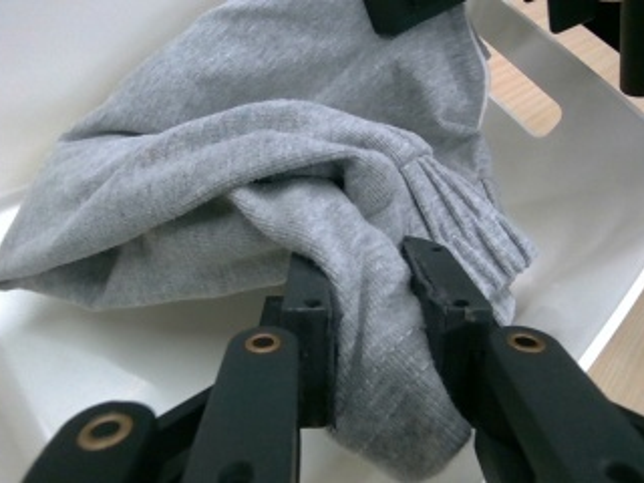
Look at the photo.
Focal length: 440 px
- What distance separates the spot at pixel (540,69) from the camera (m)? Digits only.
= 0.222
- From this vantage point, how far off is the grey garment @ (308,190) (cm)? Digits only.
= 10.3
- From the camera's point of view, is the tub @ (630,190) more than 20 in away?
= no
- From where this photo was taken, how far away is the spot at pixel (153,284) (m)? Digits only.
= 0.128
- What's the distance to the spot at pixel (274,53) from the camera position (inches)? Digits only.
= 6.5
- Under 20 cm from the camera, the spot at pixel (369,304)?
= yes
